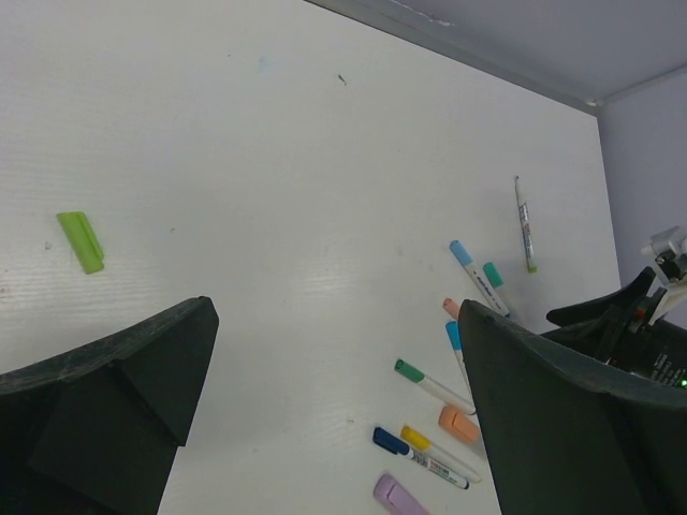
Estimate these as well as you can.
A box must be placed so both the lime-green pen cap seen at (x=75, y=224) and the green cap seen at (x=404, y=369) are to its right in the image. Which one should it sit just beside, the green cap seen at (x=404, y=369) or the lime-green pen cap seen at (x=75, y=224)? Answer: the lime-green pen cap
If the green cap seen at (x=404, y=369) were moved slightly leftward in the frame, would it get farther from the lime-green pen cap seen at (x=75, y=224) in the image? Answer: no
If you ran a tape measure from the lens to each object, which of the lime-green pen cap seen at (x=75, y=224) or the green cap seen at (x=404, y=369) would give the larger reading? Answer: the green cap
